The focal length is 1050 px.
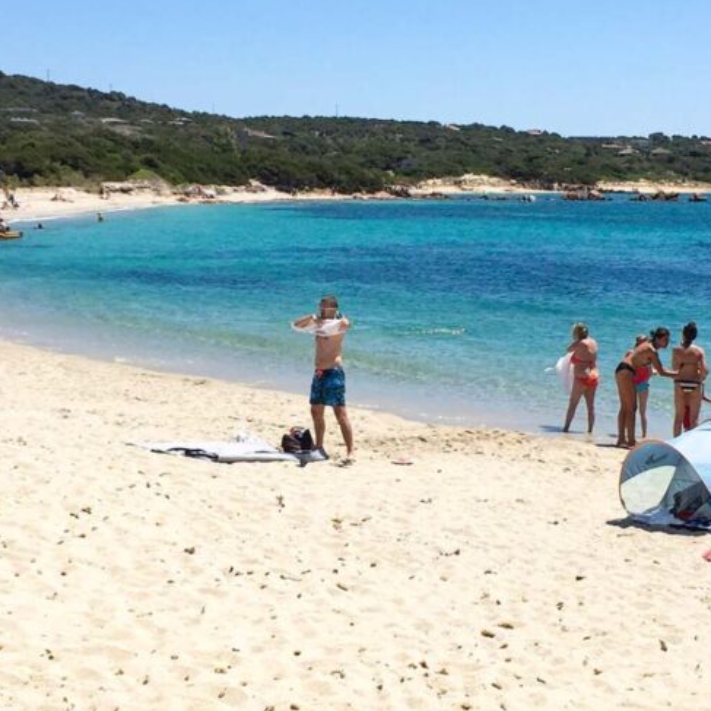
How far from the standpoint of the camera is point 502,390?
54.4ft

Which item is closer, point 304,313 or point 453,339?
point 453,339

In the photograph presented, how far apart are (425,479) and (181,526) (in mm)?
3278

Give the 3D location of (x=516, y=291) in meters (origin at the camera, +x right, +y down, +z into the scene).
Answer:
(5.05, -2.02, 32.96)

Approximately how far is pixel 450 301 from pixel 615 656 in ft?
75.9

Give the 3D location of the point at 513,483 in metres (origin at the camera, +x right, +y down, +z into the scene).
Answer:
(1.61, 1.31, 10.74)

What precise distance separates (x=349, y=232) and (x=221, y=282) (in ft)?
104

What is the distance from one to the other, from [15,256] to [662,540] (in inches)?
1386

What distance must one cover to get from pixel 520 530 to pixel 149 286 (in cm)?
2431

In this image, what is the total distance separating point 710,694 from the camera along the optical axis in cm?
602

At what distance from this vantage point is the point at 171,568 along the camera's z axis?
7.18 meters

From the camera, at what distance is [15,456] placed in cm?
906

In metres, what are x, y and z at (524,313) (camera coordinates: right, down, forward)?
(4.34, -1.09, 26.87)

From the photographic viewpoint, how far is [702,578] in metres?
8.03

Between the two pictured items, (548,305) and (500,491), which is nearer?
(500,491)

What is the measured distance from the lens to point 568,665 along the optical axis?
248 inches

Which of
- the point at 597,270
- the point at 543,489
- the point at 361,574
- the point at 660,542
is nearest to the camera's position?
the point at 361,574

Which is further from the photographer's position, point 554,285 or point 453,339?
point 554,285

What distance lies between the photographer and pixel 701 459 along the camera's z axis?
9.36m

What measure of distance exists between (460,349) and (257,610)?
14126 millimetres

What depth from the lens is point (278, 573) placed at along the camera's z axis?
7364 millimetres

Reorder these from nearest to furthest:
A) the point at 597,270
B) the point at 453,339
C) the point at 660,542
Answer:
the point at 660,542 → the point at 453,339 → the point at 597,270

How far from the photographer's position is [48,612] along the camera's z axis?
620 cm
